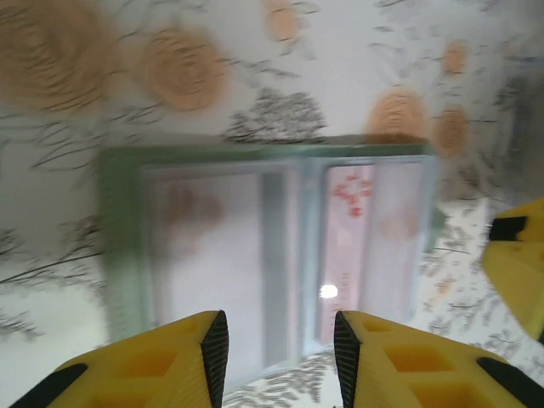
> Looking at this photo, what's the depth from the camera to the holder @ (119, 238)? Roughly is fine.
11 centimetres.
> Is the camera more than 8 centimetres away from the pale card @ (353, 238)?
Yes.
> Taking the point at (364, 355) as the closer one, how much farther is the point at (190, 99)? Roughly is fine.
5 centimetres.
